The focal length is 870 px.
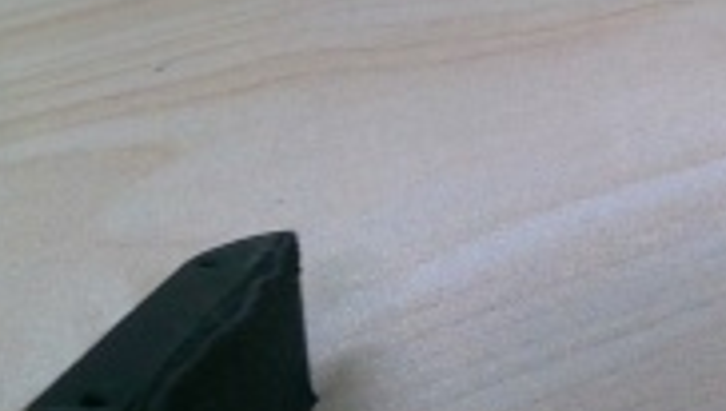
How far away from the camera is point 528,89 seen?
0.124 m

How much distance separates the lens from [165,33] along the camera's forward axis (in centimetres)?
13.9

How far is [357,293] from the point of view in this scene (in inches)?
4.38

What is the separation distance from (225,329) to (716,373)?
5.8 centimetres

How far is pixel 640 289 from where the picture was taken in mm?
104

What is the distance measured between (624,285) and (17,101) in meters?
0.089

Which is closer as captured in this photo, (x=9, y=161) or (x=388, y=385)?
(x=388, y=385)

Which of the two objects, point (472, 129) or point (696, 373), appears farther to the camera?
point (472, 129)

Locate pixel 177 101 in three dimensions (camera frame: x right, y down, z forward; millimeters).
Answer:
(-25, -15, 132)

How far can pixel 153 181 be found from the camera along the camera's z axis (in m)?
0.125

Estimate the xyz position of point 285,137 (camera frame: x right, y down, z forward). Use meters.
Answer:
(-0.010, -0.009, 0.126)

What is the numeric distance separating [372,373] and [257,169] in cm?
3.5

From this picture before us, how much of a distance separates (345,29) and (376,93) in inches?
0.53

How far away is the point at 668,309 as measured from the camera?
102 millimetres

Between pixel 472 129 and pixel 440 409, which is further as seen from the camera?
pixel 472 129

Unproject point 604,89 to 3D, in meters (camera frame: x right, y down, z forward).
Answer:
(0.035, -0.017, 0.122)

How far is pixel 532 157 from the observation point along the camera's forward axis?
0.117 m

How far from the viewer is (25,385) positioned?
11.1cm

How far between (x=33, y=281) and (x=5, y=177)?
0.057ft

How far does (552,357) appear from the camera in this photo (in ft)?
0.335

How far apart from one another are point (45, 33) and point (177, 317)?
0.262 feet
